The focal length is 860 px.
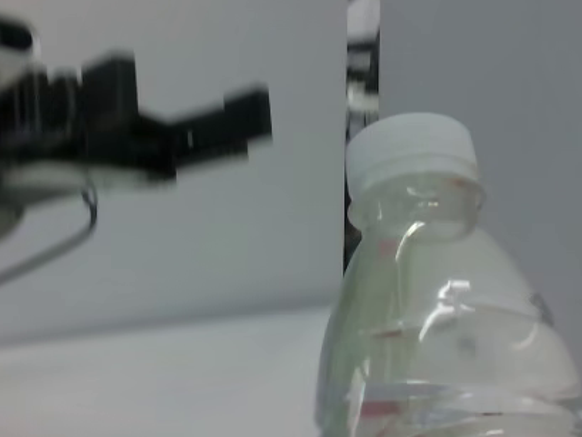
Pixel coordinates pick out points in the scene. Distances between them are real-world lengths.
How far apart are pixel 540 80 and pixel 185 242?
37.1 centimetres

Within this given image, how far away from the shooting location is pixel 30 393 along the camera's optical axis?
2.236 feet

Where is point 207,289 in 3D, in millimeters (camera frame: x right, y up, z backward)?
(-84, -71, -859)

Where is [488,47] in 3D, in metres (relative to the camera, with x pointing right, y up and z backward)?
(0.158, 0.137, -0.698)

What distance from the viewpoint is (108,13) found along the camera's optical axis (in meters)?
0.78

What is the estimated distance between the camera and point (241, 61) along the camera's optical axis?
0.84 m

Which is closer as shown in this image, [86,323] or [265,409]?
[265,409]

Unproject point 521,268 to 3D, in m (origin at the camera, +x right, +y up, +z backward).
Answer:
(0.180, -0.039, -0.685)

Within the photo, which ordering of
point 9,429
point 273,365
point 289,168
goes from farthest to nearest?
point 289,168
point 273,365
point 9,429

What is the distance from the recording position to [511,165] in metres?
0.68

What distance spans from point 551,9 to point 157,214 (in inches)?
15.77

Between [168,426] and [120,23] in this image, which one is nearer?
[168,426]

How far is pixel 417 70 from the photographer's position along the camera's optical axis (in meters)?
0.80

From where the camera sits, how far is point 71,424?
629 mm

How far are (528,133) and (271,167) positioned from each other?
28.6cm

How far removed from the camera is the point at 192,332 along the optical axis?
32.50 inches

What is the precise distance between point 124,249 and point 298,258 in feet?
0.60

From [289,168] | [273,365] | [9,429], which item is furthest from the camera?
[289,168]

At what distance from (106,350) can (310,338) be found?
0.19 m

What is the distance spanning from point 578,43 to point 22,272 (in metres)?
0.51

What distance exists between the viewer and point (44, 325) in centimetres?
80.2

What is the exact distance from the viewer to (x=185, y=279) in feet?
2.78

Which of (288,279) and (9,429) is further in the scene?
(288,279)
